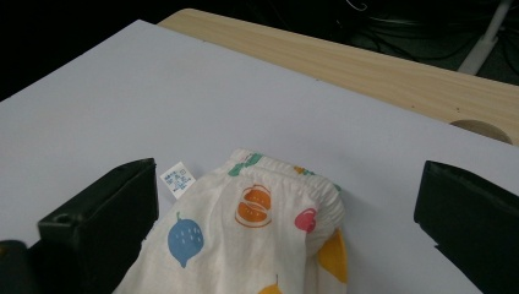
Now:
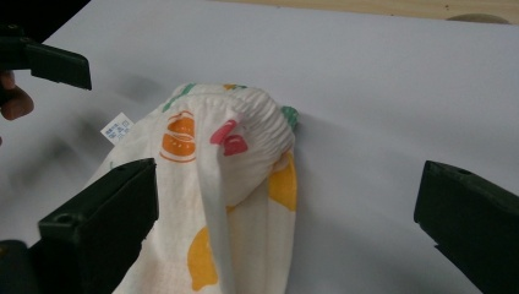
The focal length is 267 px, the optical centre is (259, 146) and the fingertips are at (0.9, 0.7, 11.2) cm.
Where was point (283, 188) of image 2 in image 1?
[334, 260]
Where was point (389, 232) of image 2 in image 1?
out of view
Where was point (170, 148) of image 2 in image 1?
[244, 215]
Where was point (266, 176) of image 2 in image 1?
[320, 248]
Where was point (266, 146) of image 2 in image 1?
[327, 225]
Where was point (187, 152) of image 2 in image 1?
[257, 219]
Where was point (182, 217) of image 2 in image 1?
[248, 275]
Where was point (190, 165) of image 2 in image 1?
[258, 231]
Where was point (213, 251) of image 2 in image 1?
out of view
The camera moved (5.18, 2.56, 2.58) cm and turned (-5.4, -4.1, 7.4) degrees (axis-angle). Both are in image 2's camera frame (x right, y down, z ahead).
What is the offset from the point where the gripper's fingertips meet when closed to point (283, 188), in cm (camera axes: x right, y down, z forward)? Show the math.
Match in image 1: (334, 260)
Lens distortion: small
Corrected for the turn = (334, 260) rotated by (5.4, 4.1, -7.4) degrees = (365, 222)
Shift in x = 365 - 283 = 82 px
Pixels from centre = 365 - 259 = 106 px
Depth = (focal length * move right - pixels from centre * move ahead) / shift = (267 * 5.18 - 106 * 2.58) / 82 = (1383.06 - 273.48) / 82 = 1109.58 / 82 = 13.5 cm
Right of the camera = (x - centre x) * depth / focal length = (283 - 259) * 13.5 / 267 = 1.2 cm
Down from the camera = (y - centre y) * depth / focal length = (188 - 146) * 13.5 / 267 = 2.1 cm
Offset = (right, down, depth) - fingertips = (1.2, 2.1, 13.5) - (0.9, 0.7, 11.2) = (0.3, 1.4, 2.3) cm
Between the fingers? no
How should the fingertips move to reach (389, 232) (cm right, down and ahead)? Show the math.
Match in image 1: out of view, so can't triangulate
Depth by eye ≈ 11.6 cm
Right of the camera = (x - centre x) * depth / focal length = (389 - 259) * 11.6 / 267 = 5.6 cm
Down from the camera = (y - centre y) * depth / focal length = (232 - 146) * 11.6 / 267 = 3.7 cm
Offset = (right, down, depth) - fingertips = (5.6, 3.7, 11.6) - (0.9, 0.7, 11.2) = (4.7, 3.0, 0.4) cm
Between the fingers? no
